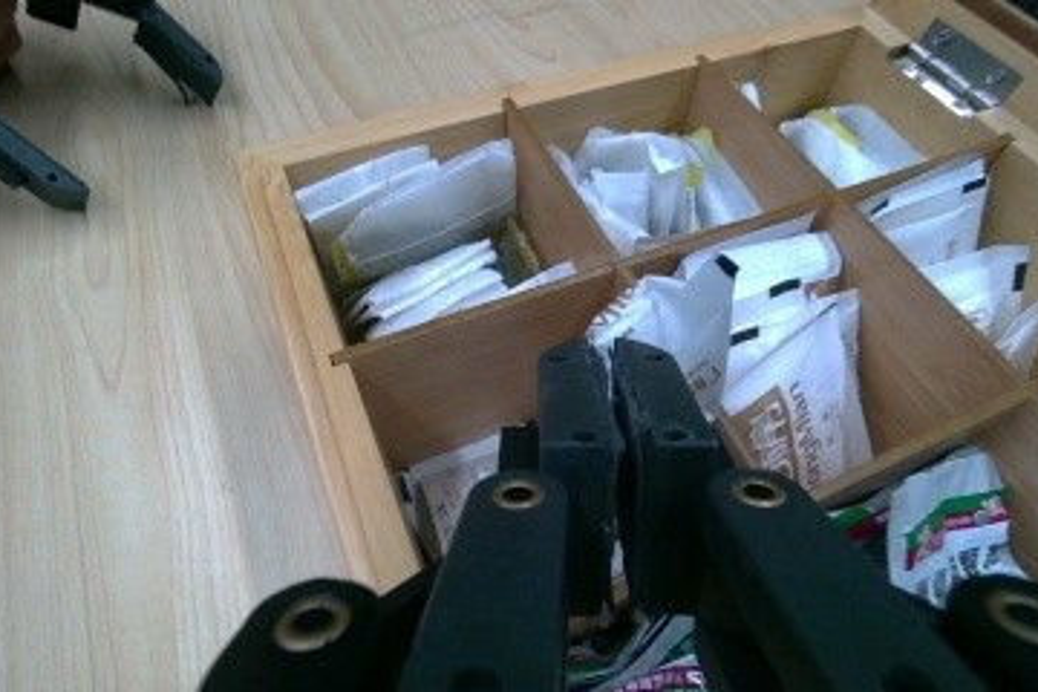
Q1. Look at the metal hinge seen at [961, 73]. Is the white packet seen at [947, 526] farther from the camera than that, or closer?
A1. closer

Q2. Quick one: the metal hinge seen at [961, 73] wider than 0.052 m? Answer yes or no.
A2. no

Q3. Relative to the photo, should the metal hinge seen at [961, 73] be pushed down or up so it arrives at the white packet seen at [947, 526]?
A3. down

